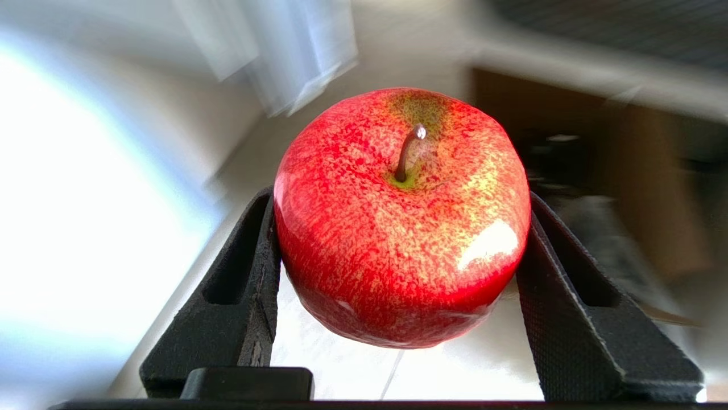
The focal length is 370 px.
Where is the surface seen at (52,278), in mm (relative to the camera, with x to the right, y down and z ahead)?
(-633, 147, 743)

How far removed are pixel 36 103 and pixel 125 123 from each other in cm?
15.9

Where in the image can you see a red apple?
[400,216]

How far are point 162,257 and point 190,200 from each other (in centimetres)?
16.8

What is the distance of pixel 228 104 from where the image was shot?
3.672 ft

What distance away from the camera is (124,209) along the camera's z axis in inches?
32.97

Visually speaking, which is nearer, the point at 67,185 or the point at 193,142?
the point at 67,185

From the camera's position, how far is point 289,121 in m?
1.386

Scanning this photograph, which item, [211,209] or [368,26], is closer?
[211,209]

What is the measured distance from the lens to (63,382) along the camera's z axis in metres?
0.860

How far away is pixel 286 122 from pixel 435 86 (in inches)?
23.20

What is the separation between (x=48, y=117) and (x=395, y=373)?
916 millimetres

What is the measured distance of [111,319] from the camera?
2.992 ft

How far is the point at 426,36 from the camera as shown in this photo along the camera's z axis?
1.538 m

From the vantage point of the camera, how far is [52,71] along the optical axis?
620 mm

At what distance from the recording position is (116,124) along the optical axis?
0.749 meters

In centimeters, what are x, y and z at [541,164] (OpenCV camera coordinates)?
(52.7, -12.4, 109.6)
